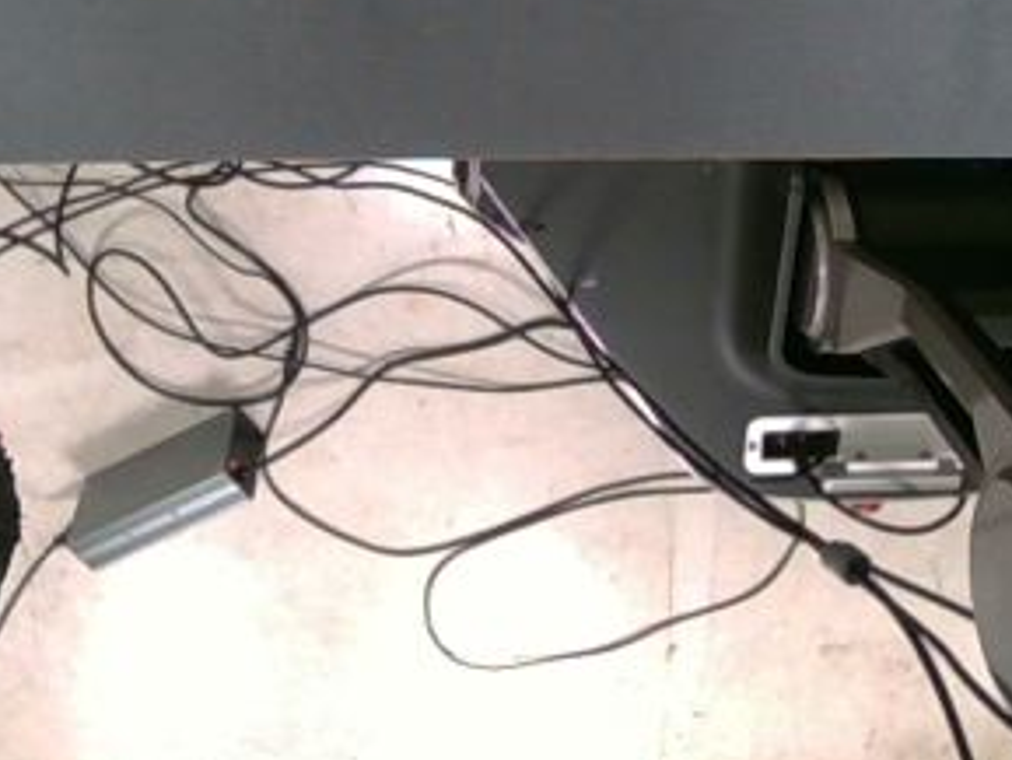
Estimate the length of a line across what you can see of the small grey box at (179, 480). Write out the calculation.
Physical span ≈ 23.3 cm
Opposite edges: (69, 530), (261, 444)
Apparent span = √((261 - 69)² + (530 - 444)²) = 210 px
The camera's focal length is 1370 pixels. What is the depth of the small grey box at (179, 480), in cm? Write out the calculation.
Depth = focal length · physical span / apparent span = 1370 · 23.3 / 210 = 152.0 cm
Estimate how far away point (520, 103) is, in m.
0.248
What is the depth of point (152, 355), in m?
1.443
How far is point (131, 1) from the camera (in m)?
0.235
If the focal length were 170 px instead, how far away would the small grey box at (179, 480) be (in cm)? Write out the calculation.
Depth = focal length · physical span / apparent span = 170 · 23.3 / 210 = 18.9 cm
